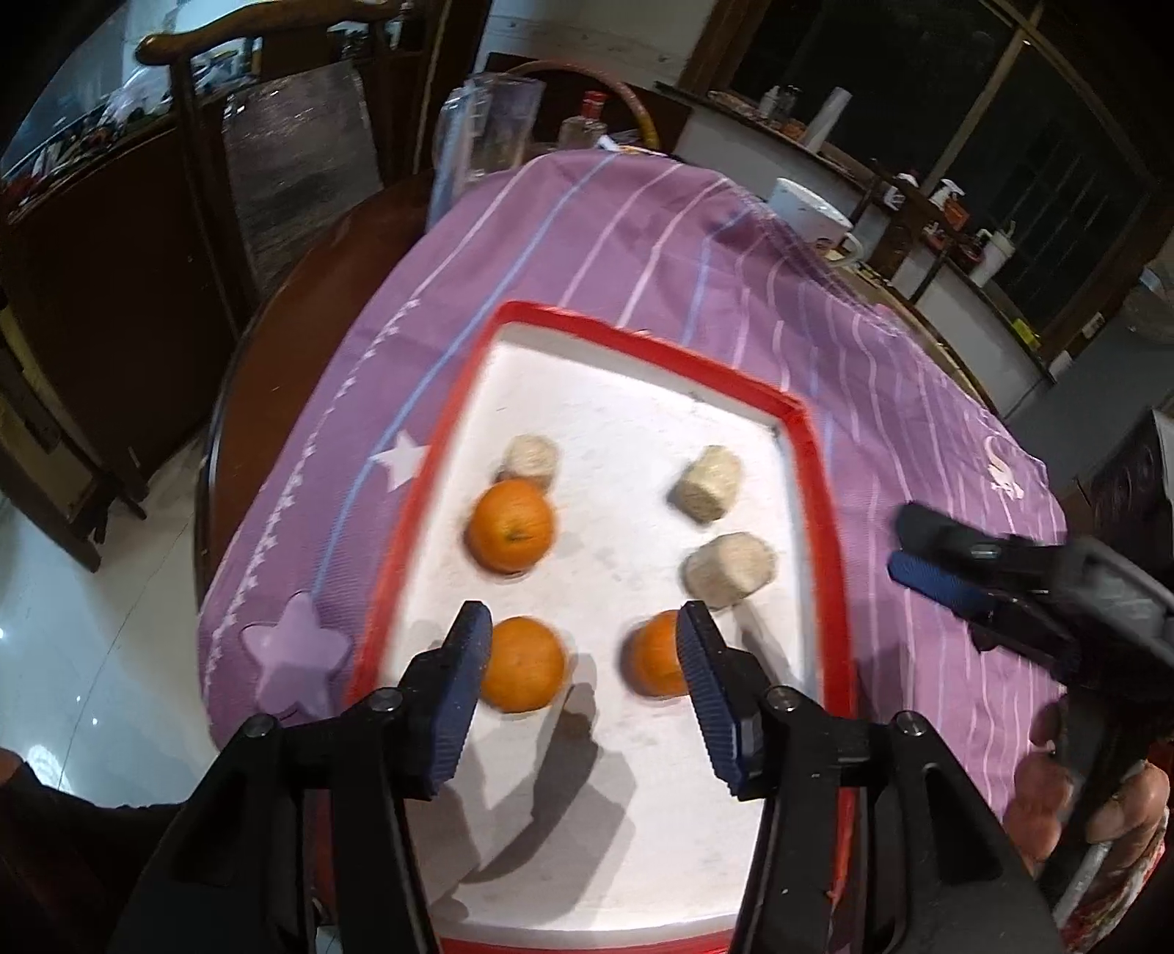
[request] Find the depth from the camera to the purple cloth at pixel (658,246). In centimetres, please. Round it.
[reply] 33 cm
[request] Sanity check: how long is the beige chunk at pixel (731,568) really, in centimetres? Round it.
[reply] 4 cm
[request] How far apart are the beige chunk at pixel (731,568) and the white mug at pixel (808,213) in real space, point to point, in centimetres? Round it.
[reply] 42 cm
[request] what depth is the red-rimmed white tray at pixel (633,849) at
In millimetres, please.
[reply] 138 mm
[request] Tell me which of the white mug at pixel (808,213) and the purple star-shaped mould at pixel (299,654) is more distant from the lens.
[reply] the white mug
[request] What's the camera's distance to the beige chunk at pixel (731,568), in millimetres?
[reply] 186 mm
